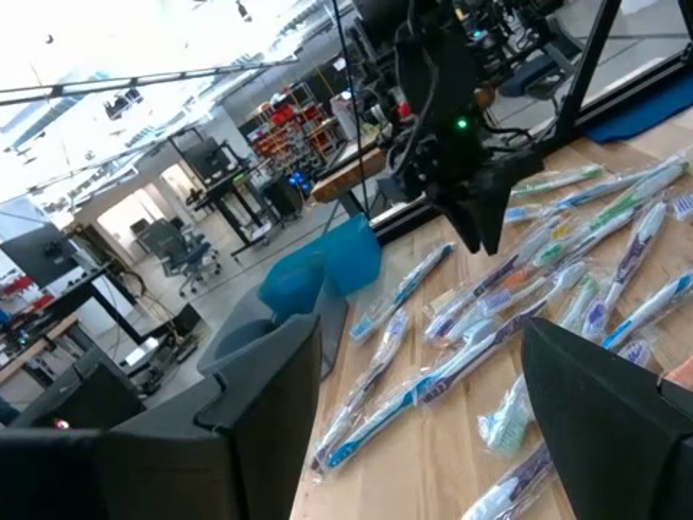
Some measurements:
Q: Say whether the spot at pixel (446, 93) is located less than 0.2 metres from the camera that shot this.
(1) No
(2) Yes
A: (1)
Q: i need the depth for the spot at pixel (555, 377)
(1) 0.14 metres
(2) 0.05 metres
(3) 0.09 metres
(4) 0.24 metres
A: (3)
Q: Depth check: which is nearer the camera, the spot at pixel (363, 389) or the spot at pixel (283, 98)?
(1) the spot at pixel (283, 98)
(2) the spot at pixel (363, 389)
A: (2)
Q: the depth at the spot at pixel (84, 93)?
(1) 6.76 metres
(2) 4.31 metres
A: (2)
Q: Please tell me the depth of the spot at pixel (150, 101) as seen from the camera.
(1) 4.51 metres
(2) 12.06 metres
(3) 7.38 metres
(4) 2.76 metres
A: (1)
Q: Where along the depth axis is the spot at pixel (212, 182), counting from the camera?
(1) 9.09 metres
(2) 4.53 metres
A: (2)
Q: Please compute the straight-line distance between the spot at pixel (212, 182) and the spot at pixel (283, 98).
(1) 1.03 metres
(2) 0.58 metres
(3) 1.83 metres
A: (1)
